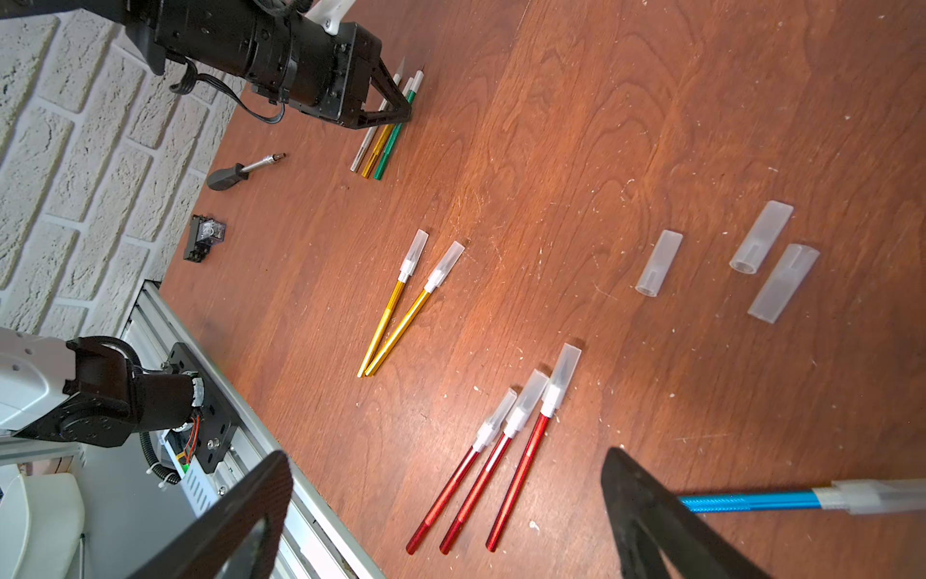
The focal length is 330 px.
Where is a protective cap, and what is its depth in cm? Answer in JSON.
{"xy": [570, 352], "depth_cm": 21.7}
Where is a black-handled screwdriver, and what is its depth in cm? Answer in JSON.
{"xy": [223, 177], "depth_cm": 50.4}
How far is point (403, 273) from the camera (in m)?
0.30
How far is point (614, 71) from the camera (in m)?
0.25
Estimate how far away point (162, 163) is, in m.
0.57
